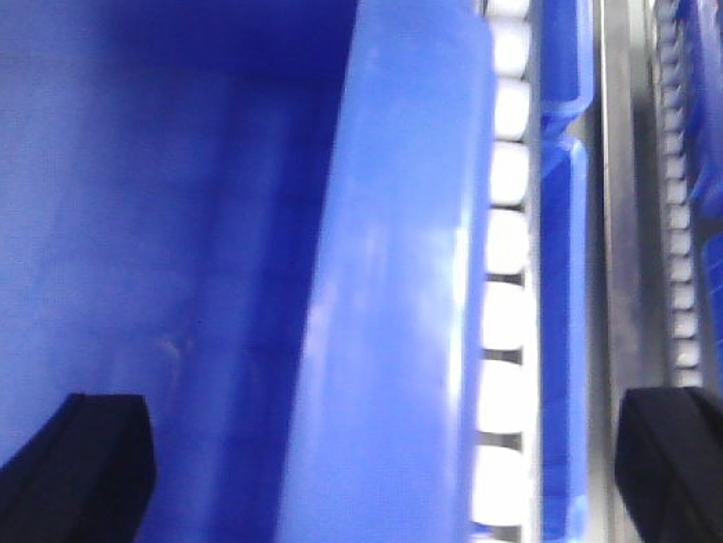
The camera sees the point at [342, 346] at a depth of 3.8 inches.
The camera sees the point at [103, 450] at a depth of 3.9 inches.
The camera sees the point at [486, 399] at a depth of 10.3 inches.
